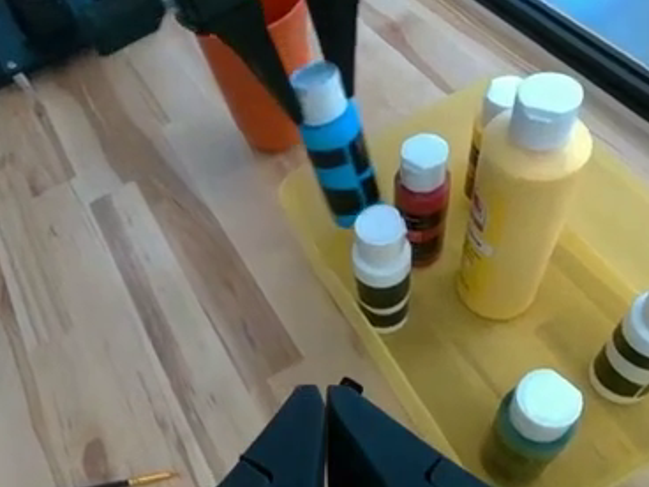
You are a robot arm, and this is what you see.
The white cap at pixel (x=549, y=96) has a width of three centimetres.
The yellow bottle at pixel (x=537, y=147) has a width of five centimetres.
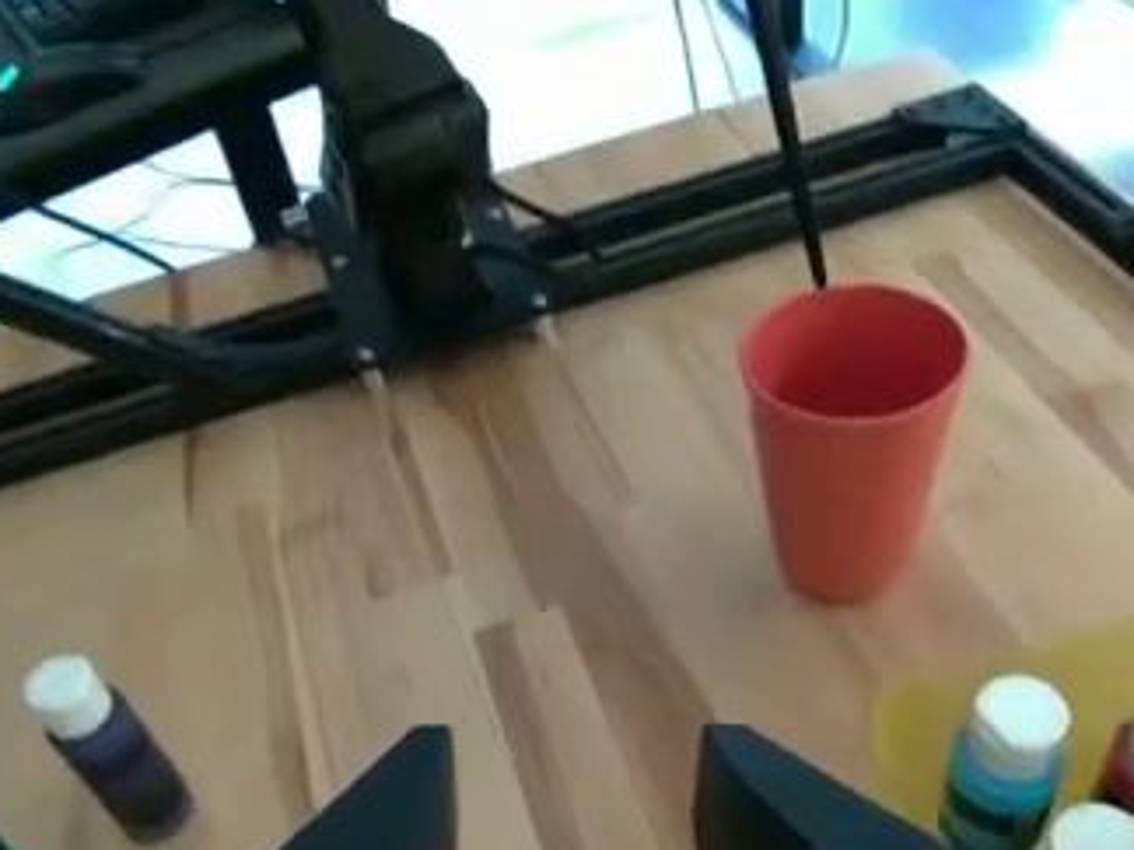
The red cup at pixel (x=855, y=355) has a width of seven centimetres.
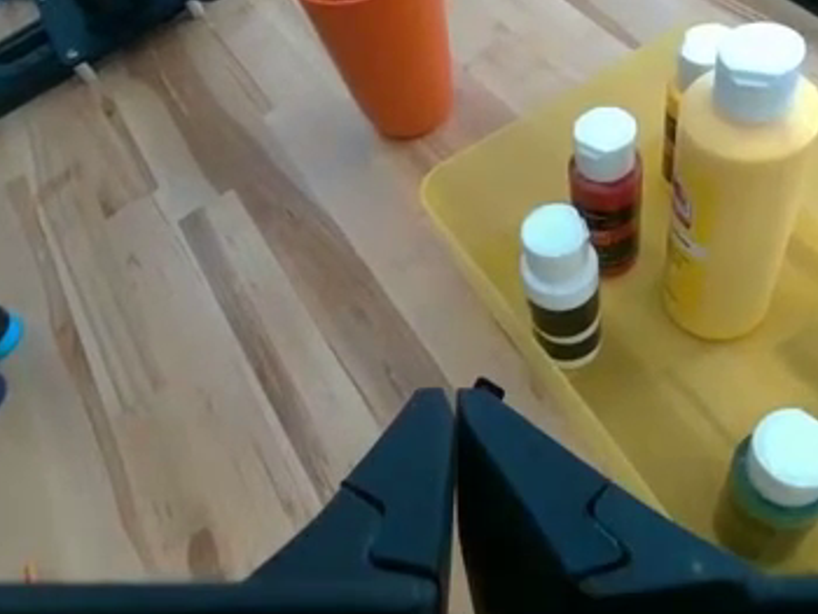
The bottle at pixel (x=751, y=108) has a width of five centimetres.
